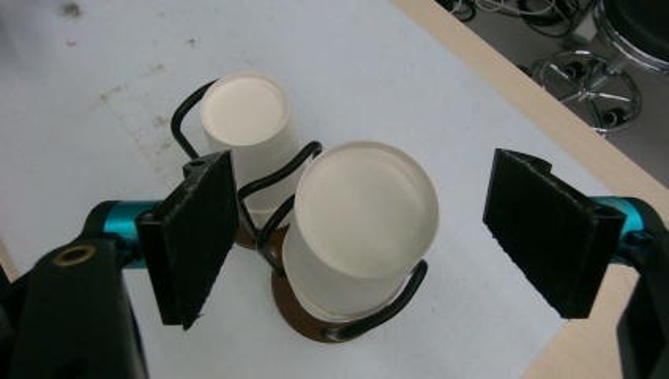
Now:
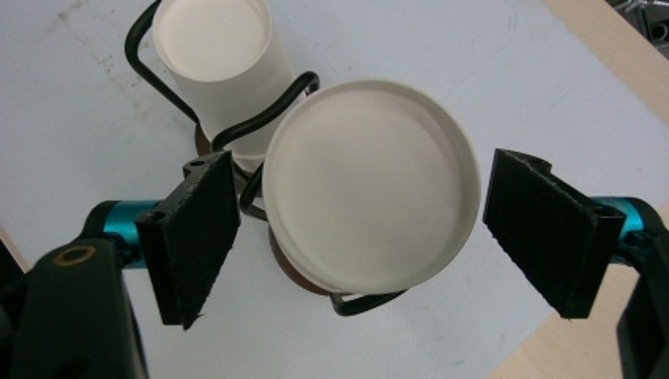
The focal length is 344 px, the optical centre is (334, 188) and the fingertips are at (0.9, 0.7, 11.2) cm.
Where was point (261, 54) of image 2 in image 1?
[280, 127]
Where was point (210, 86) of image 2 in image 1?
[238, 148]
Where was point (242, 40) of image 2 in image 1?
[265, 117]
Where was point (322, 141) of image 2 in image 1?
[329, 187]
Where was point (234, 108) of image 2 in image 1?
[254, 167]
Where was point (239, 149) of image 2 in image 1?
[253, 204]
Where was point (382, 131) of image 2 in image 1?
[374, 180]
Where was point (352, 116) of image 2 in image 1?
[352, 169]
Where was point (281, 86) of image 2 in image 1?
[293, 152]
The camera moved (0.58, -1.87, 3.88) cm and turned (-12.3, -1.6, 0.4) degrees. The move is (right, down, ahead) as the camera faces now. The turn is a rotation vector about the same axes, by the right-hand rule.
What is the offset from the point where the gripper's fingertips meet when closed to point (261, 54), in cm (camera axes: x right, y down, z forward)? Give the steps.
Match in image 1: (280, 127)
Lens distortion: small
Without the rotation = (280, 127) rotated by (12.3, 1.6, -0.4) degrees = (286, 47)
Parallax in x = 286 - 261 = 25 px
Pixels from centre = 286 - 334 = -48 px
Depth = (focal length * move right - pixels from centre * move ahead) / parallax = (344 * 0.58 - (-48) * 3.88) / 25 = (199.52 - (-186.24)) / 25 = 385.76 / 25 = 15.4 cm
Right of the camera = (x - centre x) * depth / focal length = (261 - 334) * 15.4 / 344 = -3.3 cm
Down from the camera = (y - centre y) * depth / focal length = (54 - 188) * 15.4 / 344 = -6.0 cm
From the fingertips = (right, down, depth) - fingertips = (-3.3, -6.0, 15.4) - (0.9, 0.7, 11.2) = (-4.2, -6.7, 4.2) cm
Between the fingers? no
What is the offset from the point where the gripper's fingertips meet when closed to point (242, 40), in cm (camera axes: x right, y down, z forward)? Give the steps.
Match in image 1: (265, 117)
Lens distortion: small
Without the rotation = (265, 117) rotated by (12.3, 1.6, -0.4) degrees = (270, 36)
Parallax in x = 270 - 242 = 28 px
Pixels from centre = 270 - 334 = -64 px
Depth = (focal length * move right - pixels from centre * move ahead) / parallax = (344 * 0.58 - (-64) * 3.88) / 28 = (199.52 - (-248.32)) / 28 = 447.84 / 28 = 16.0 cm
Right of the camera = (x - centre x) * depth / focal length = (242 - 334) * 16.0 / 344 = -4.3 cm
Down from the camera = (y - centre y) * depth / focal length = (40 - 188) * 16.0 / 344 = -6.9 cm
From the fingertips = (right, down, depth) - fingertips = (-4.3, -6.9, 16.0) - (0.9, 0.7, 11.2) = (-5.2, -7.6, 4.8) cm
Between the fingers? no
